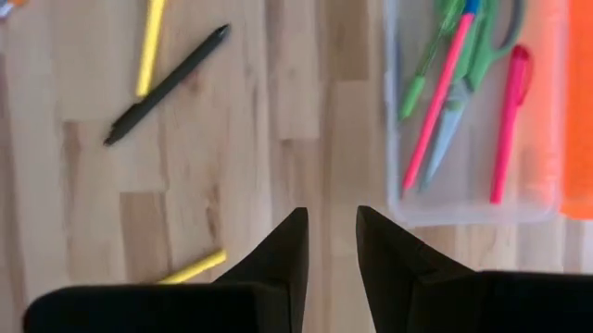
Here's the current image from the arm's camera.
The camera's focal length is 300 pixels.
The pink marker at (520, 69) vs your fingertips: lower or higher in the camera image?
Higher.
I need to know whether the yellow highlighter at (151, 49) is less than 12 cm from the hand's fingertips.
Nope.
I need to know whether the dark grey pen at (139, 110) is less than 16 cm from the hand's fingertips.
Nope.
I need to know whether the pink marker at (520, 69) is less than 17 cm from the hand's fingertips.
Nope.
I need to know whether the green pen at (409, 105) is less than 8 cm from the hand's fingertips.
Nope.
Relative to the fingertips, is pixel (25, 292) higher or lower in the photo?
Lower.
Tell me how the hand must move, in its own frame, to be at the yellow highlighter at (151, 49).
Left: 13.5 cm, up: 6.1 cm and forward: 16.8 cm.
